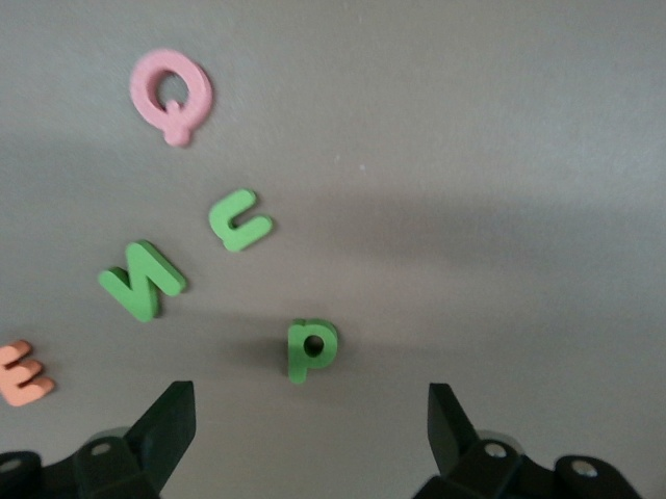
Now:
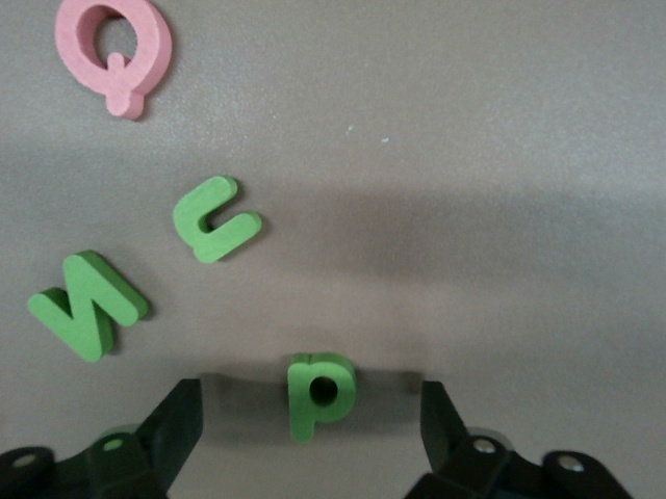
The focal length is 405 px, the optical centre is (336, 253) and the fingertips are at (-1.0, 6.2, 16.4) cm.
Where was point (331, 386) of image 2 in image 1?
[319, 342]
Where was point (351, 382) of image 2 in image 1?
[334, 339]
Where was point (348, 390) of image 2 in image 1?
[331, 345]
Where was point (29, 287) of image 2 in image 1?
[99, 266]
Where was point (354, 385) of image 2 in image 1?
[336, 342]
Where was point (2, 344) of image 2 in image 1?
[75, 308]
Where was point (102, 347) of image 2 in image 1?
[151, 311]
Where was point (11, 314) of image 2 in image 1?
[84, 285]
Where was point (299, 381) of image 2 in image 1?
[296, 337]
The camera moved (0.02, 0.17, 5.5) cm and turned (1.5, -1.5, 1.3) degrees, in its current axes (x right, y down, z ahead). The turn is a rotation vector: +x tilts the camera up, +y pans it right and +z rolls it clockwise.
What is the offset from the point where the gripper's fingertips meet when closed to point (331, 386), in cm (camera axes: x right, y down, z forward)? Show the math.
Same point in image 1: (319, 342)
Lens distortion: small
Without the rotation = (319, 342) rotated by (-1.5, 1.5, -1.3) degrees = (332, 353)
Shift in y = 353 - 386 = -33 px
Pixels from centre = 353 - 253 = 100 px
Depth = (focal length × move down - pixels from centre × move ahead) / shift = (405 × 0.17 - 100 × 5.5) / (-33) = (68.85 - 550) / (-33) = -481.15 / (-33) = 14.6 cm
Right of the camera = (x - centre x) × depth / focal length = (331 - 336) × 14.6 / 405 = -0.2 cm
Down from the camera = (y - centre y) × depth / focal length = (386 - 253) × 14.6 / 405 = 4.8 cm
Offset = (right, down, depth) - fingertips = (-0.2, 4.8, 14.6) - (-1.0, 6.2, 16.4) = (0.8, -1.4, -1.8) cm
Between the fingers? maybe
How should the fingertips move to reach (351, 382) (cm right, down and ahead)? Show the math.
Same point in image 1: (334, 339)
Lens distortion: small
Without the rotation = (334, 339) rotated by (-1.5, 1.5, -1.3) degrees = (347, 350)
Shift in y = 350 - 382 = -32 px
Pixels from centre = 350 - 253 = 97 px
Depth = (focal length × move down - pixels from centre × move ahead) / shift = (405 × 0.17 - 97 × 5.5) / (-32) = (68.85 - 533.5) / (-32) = -464.65 / (-32) = 14.5 cm
Right of the camera = (x - centre x) × depth / focal length = (351 - 336) × 14.5 / 405 = 0.5 cm
Down from the camera = (y - centre y) × depth / focal length = (382 - 253) × 14.5 / 405 = 4.6 cm
Offset = (right, down, depth) - fingertips = (0.5, 4.6, 14.5) - (-1.0, 6.2, 16.4) = (1.5, -1.6, -1.9) cm
Between the fingers? maybe
